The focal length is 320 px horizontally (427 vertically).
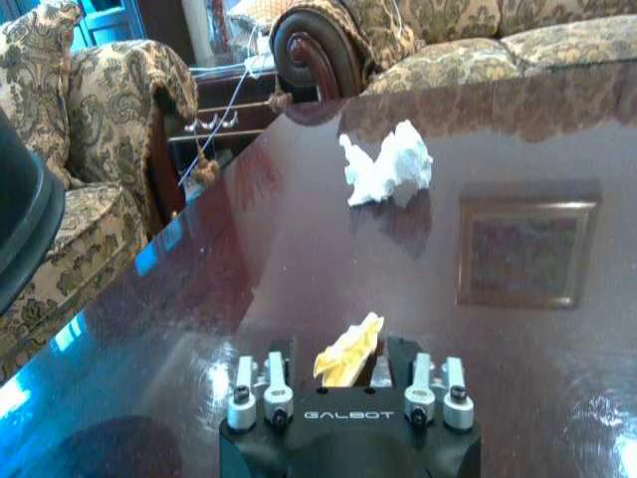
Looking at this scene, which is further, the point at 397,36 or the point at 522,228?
the point at 397,36

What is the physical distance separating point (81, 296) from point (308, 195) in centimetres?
54.6

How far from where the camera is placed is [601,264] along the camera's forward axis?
0.242 meters

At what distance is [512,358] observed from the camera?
7.82 inches

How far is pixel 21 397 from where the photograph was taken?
0.789 feet

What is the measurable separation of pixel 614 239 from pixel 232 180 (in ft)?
1.455

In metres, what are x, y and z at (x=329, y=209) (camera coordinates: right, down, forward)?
(0.010, -0.029, 0.375)

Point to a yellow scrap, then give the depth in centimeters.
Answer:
(347, 353), 20.0 centimeters

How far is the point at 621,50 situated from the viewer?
2.852 feet

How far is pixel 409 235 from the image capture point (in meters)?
0.311

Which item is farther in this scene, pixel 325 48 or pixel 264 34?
pixel 264 34

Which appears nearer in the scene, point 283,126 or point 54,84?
point 283,126

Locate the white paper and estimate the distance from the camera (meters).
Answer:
(388, 167), 0.348 meters

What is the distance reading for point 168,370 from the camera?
238mm

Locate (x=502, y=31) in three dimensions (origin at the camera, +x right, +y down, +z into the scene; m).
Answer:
(0.769, -0.674, 1.365)

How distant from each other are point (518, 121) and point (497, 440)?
426 mm

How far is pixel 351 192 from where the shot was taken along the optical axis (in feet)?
1.297

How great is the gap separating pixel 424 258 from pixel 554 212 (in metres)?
0.132

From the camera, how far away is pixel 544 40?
3.535 feet
